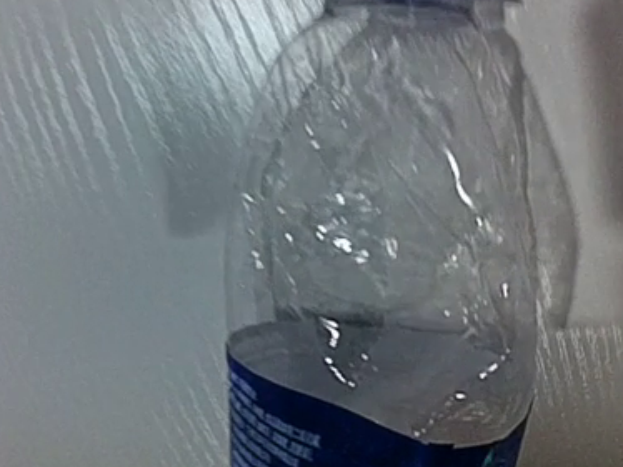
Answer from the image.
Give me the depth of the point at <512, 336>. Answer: 11.9 cm
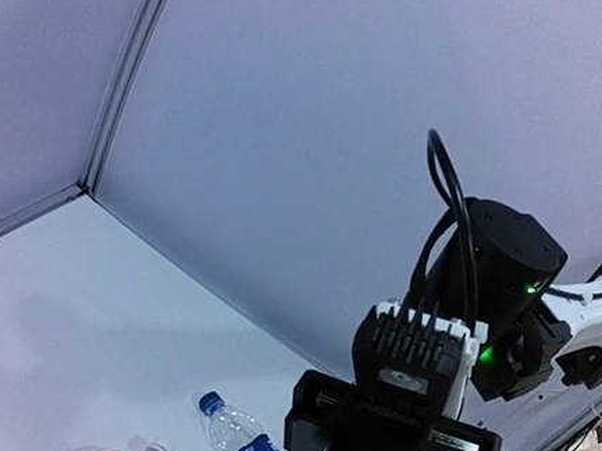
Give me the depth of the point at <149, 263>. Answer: 79.7 cm
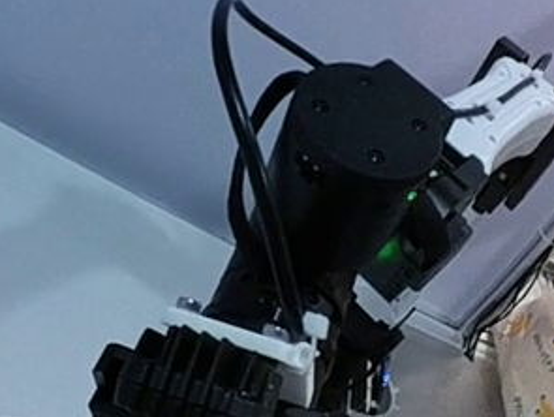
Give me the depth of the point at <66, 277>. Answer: 69.6 cm
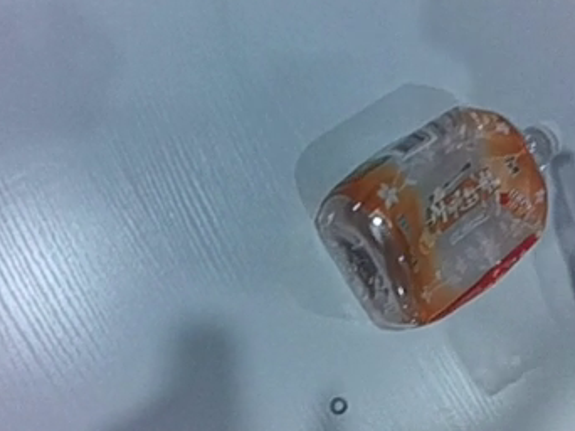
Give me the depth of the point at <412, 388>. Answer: 39.0 cm
